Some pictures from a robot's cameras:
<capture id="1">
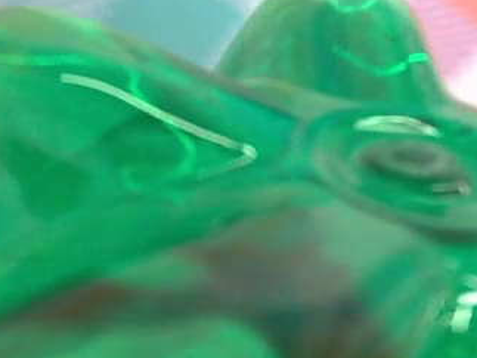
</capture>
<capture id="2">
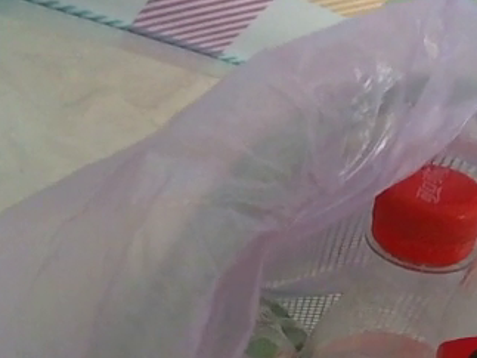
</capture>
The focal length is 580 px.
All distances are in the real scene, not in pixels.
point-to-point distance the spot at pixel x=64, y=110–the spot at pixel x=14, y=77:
3.7cm
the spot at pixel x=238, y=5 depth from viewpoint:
47.7cm
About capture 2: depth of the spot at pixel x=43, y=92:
39.8cm
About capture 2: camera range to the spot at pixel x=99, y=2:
45.3cm
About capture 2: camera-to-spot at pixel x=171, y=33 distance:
49.6cm
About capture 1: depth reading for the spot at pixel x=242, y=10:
43.2cm
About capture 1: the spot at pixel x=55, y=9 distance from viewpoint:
41.8cm
